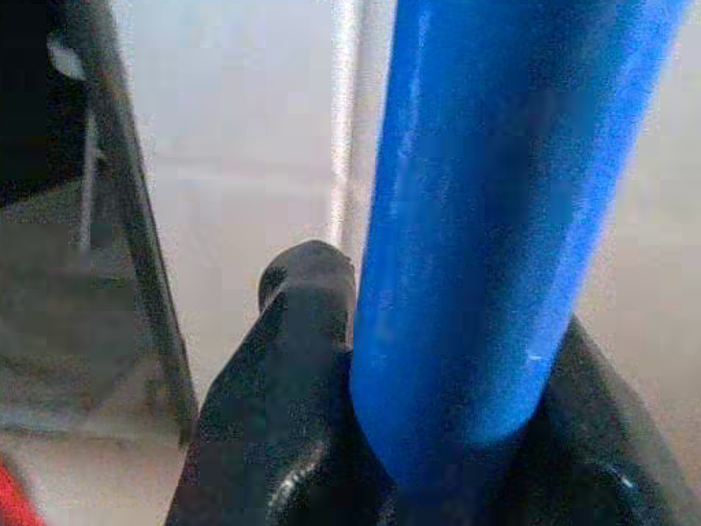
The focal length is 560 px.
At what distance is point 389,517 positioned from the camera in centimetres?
6.5

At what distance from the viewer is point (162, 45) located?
357 mm

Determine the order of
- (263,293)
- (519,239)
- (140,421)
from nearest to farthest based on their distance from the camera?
(519,239) < (263,293) < (140,421)

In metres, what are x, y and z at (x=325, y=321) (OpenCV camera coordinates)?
(-0.003, 0.007, 0.069)

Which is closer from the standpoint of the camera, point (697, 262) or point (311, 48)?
point (311, 48)

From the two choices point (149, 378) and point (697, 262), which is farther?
point (149, 378)

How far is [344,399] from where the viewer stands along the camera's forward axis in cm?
6.2

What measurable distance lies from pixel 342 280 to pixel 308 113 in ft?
1.047

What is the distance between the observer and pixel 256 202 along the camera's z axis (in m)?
0.453

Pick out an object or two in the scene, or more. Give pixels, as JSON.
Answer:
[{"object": "blue pole", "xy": [504, 189]}]

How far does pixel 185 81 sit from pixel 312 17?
0.104 metres

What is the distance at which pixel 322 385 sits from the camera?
0.061 meters

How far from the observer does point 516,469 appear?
0.214ft

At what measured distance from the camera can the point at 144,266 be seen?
1.818 feet

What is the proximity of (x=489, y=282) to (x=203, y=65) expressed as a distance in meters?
0.356

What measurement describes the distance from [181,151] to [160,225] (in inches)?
3.74

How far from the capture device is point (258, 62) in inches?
14.06

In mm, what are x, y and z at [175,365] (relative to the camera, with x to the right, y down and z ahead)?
(-212, 124, 682)
